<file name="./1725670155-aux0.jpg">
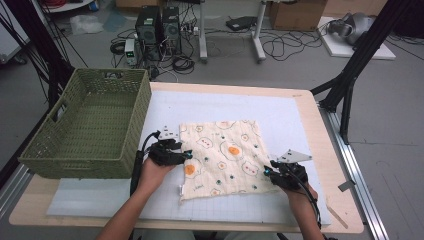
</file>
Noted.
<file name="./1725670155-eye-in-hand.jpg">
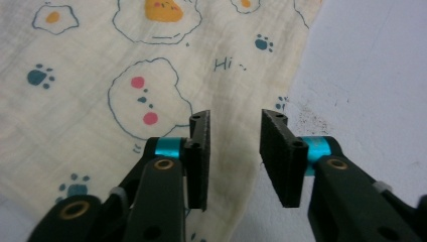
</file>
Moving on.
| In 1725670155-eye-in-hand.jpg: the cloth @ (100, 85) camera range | 14 cm |
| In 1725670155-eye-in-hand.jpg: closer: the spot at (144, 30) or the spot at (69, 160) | The spot at (69, 160) |
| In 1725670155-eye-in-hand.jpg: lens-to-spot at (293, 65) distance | 16 cm |
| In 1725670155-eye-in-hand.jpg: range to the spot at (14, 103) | 13 cm |
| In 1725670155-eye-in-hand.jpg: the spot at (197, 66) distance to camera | 15 cm |
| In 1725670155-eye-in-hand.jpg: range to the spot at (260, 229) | 11 cm |
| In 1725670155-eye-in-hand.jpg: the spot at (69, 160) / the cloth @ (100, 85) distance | 5 cm |
